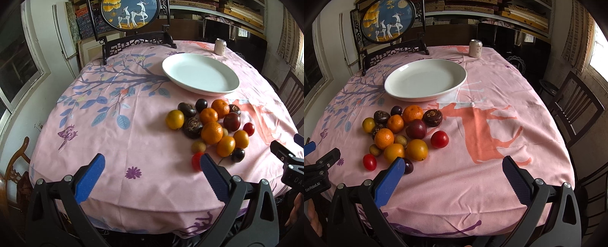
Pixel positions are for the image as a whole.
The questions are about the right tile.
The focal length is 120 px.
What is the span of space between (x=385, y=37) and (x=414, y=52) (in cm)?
20.3

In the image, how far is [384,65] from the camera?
1.518 feet

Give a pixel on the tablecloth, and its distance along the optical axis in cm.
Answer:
[494, 181], 16.2 cm

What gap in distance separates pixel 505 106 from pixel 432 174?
0.773 feet

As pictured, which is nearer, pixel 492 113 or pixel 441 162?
pixel 441 162

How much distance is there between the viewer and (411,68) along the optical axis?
1.251 ft

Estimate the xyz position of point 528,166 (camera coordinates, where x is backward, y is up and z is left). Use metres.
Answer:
(-0.177, -0.078, -0.140)

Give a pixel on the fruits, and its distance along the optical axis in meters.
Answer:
[401, 140], 0.195 meters

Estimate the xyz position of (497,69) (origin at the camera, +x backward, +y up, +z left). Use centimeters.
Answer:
(-41.3, 22.1, -17.3)

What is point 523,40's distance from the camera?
1741mm

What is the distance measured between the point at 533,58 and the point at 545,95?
477 millimetres

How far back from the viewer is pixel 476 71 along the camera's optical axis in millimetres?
393

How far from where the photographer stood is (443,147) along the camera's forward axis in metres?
0.20

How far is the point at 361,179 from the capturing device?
147 mm

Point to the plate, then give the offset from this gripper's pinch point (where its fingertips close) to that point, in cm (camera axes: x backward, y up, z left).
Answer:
(426, 80), offset (-21.8, 17.7, 9.2)

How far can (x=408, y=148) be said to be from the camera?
7.04 inches

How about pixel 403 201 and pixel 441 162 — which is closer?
pixel 403 201

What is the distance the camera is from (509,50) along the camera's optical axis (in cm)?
197.5

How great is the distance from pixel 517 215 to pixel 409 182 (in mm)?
183

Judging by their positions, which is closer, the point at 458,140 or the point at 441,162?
the point at 441,162
